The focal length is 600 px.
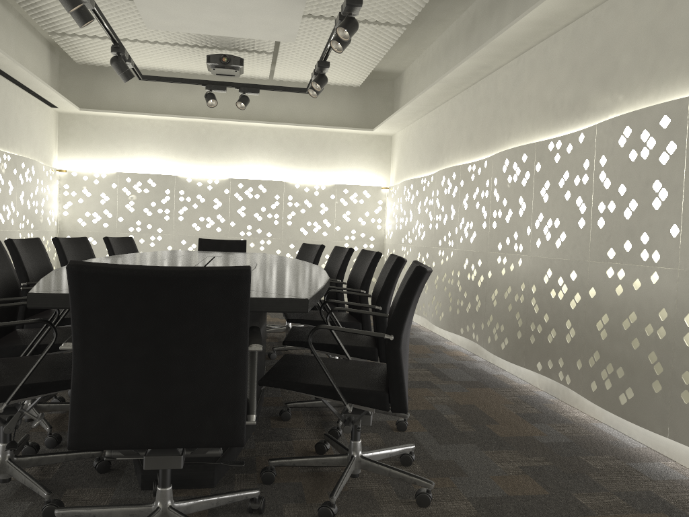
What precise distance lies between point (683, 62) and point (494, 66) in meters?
1.79

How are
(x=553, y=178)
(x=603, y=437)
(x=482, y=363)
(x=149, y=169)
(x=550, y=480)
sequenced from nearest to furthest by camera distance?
1. (x=550, y=480)
2. (x=603, y=437)
3. (x=553, y=178)
4. (x=482, y=363)
5. (x=149, y=169)

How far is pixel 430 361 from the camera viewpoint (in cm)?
406

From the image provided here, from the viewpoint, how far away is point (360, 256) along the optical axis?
3.54m

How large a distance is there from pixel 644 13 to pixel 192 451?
2556 mm

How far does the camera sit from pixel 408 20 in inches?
180

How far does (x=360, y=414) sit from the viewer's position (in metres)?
1.90

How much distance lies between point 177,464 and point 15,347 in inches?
42.1

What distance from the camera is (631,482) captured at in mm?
2122

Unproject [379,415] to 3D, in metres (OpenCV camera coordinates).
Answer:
(0.16, 0.73, 2.78)

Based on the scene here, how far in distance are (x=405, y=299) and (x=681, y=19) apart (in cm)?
171

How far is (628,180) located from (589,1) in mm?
979

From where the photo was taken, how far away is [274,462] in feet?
6.52

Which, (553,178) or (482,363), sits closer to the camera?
(553,178)

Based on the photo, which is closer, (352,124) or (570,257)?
(570,257)

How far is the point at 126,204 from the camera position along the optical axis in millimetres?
6455

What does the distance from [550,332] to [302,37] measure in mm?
3274

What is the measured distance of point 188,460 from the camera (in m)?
1.92

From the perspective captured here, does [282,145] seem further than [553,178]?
Yes

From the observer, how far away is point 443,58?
529 cm

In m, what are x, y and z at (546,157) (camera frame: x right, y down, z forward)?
(1.12, -0.56, 3.30)

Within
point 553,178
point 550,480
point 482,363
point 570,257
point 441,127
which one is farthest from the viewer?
point 441,127

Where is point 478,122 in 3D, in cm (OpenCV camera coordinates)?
(100, -101, 445)
